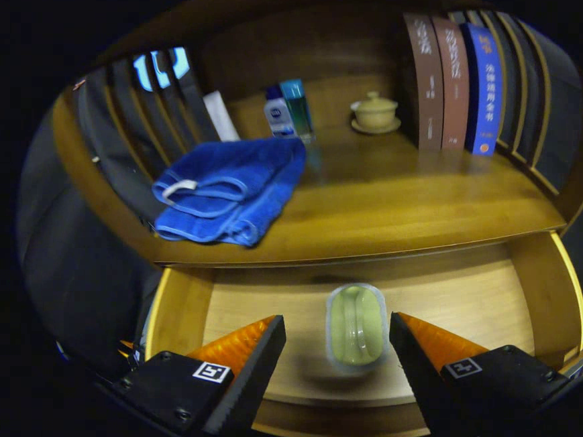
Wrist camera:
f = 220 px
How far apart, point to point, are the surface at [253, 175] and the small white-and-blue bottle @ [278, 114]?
22.1 cm.
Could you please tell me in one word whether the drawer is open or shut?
Open
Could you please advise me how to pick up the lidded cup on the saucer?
Gently, keeping it level and the lid on.
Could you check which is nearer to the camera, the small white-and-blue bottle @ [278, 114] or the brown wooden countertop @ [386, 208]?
The brown wooden countertop.
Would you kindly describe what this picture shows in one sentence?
A two-fingered gripper reaches toward a wooden drawer holding a green oval object, beneath a wooden surface with a blue towel, small bottles, a lidded cup and some books.
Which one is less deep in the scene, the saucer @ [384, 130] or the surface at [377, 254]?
The surface at [377, 254].
